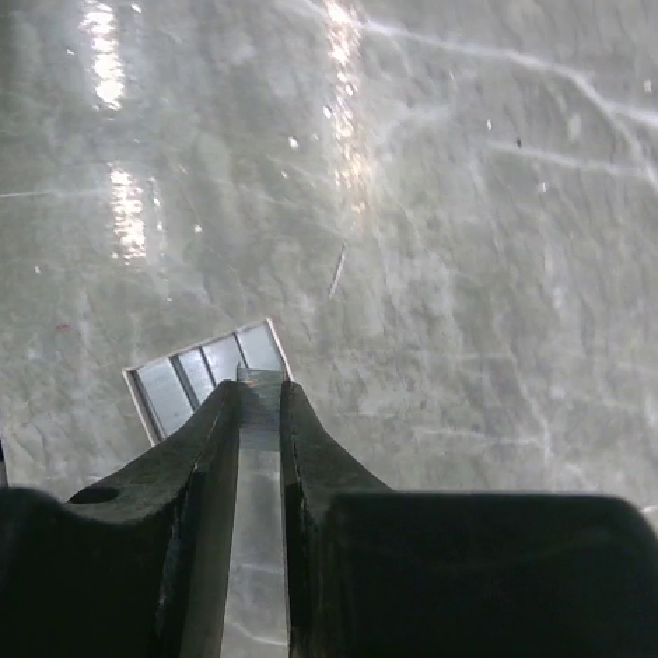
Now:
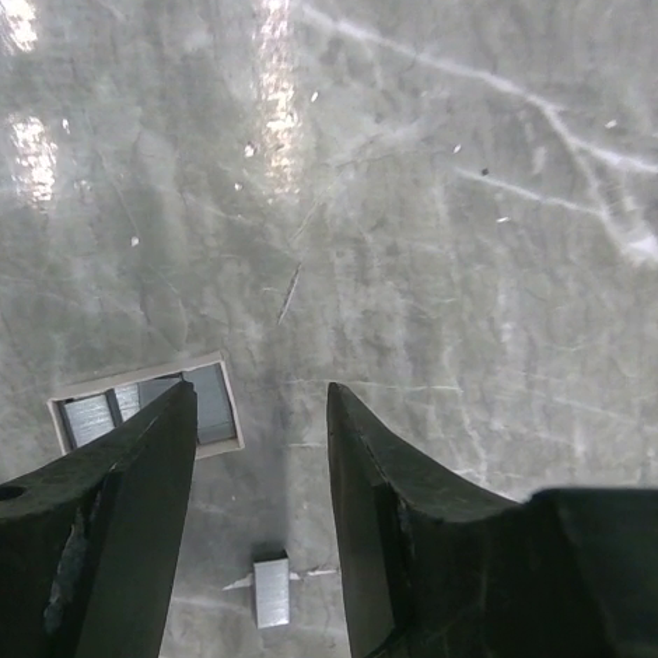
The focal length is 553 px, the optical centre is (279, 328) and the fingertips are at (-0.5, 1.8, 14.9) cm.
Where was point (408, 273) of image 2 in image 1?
[450, 244]
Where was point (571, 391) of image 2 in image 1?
[636, 357]
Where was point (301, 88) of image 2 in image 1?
[336, 84]
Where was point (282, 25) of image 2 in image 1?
[315, 32]
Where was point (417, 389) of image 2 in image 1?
[470, 358]
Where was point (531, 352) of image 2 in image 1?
[586, 317]
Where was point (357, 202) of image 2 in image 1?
[396, 181]
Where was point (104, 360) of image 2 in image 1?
[174, 336]
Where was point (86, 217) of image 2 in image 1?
[155, 210]
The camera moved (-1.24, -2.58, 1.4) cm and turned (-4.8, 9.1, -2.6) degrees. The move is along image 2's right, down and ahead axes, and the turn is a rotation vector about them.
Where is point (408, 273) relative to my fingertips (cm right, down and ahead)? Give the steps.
Match in image 1: (450, 244)
Lens distortion: small
With the camera's turn undone = (450, 244) rotated by (4.8, -9.1, 2.6) degrees = (364, 206)
Parallax in y = 206 − 273 = -67 px
Pixels from centre = 206 − 328 = -122 px
Depth = (focal length × move down − pixels from centre × move ahead) ÷ parallax = (553 × (-2.58) − (-122) × 1.4) ÷ (-67) = (-1426.74 − (-170.8)) ÷ (-67) = -1255.94 ÷ (-67) = 18.7 cm
Right of the camera = (x − centre x) × depth ÷ focal length = (408 − 279) × 18.7 ÷ 553 = 4.4 cm
Down from the camera = (y − centre y) × depth ÷ focal length = (273 − 328) × 18.7 ÷ 553 = -1.9 cm
From the fingertips = (right, down, depth) − fingertips = (4.4, -1.9, 18.7) − (-0.5, 1.8, 14.9) = (4.9, -3.7, 3.8) cm
Between the fingers? no
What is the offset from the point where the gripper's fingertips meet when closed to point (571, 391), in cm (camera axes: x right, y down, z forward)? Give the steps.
Match in image 1: (636, 357)
Lens distortion: small
With the camera's turn undone = (636, 357) rotated by (4.8, -9.1, 2.6) degrees = (521, 323)
Parallax in y = 323 − 391 = -68 px
Pixels from centre = 323 − 328 = -5 px
Depth = (focal length × move down − pixels from centre × move ahead) ÷ parallax = (553 × (-2.58) − (-5) × 1.4) ÷ (-68) = (-1426.74 − (-7)) ÷ (-68) = -1419.74 ÷ (-68) = 20.9 cm
Right of the camera ≈ 11.2 cm
Down from the camera ≈ 2.4 cm
From the fingertips = (right, down, depth) − fingertips = (11.2, 2.4, 20.9) − (-0.5, 1.8, 14.9) = (11.7, 0.6, 6.0) cm
Between the fingers? no
